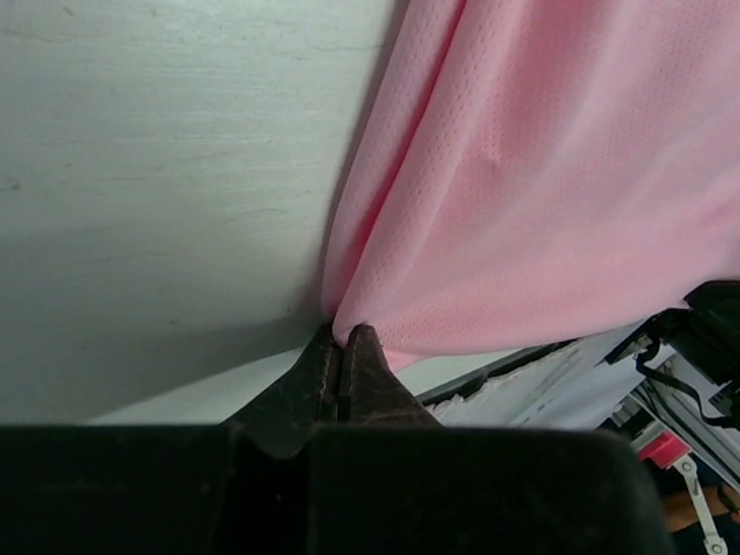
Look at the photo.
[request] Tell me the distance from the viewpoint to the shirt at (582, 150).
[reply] The shirt at (582, 150) sits about 145 mm away.
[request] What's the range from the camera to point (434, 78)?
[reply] It's about 102 mm away.
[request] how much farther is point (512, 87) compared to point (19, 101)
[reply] The gap is 48 mm.
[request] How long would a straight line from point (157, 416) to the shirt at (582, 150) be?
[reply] The distance is about 134 mm.
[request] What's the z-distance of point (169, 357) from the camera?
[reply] Close to 123 mm.
